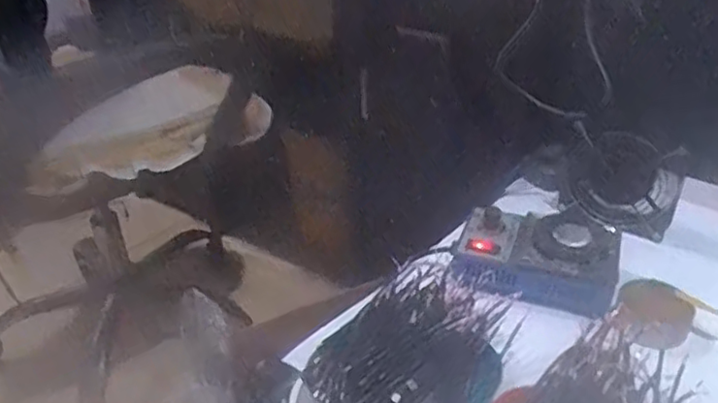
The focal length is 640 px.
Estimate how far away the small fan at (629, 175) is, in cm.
74.3
